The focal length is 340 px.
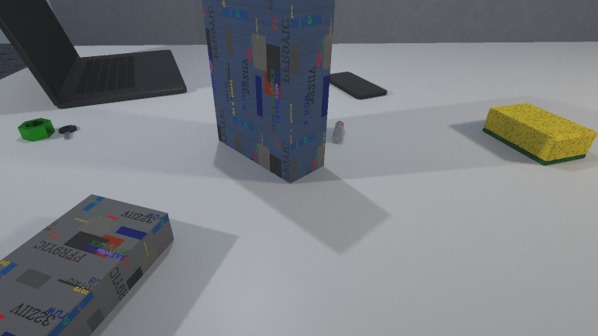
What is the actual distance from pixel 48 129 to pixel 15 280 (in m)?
0.359

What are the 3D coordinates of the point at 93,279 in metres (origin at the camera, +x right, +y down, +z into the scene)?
(-0.156, 0.085, 0.251)

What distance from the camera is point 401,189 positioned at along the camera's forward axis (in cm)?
42.2

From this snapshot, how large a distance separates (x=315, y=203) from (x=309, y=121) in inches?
3.81

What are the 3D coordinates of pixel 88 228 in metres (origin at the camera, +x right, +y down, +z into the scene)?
(-0.189, 0.054, 0.298)

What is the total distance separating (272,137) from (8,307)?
0.287 meters

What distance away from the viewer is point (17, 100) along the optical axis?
65.1 centimetres

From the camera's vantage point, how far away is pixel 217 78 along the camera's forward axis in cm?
45.8

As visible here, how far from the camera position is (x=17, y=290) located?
9.49 inches

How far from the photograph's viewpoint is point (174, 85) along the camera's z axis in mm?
700

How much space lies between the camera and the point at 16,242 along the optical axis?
0.330 meters

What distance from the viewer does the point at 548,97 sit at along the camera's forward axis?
2.276ft

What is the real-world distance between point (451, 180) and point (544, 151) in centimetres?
14.2

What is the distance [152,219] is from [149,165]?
0.556ft

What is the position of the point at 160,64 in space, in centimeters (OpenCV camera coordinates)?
(-34.2, -25.5, 82.9)

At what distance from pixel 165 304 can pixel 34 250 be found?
11.9cm

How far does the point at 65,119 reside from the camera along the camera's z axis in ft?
1.895

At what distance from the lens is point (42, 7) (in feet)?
2.441
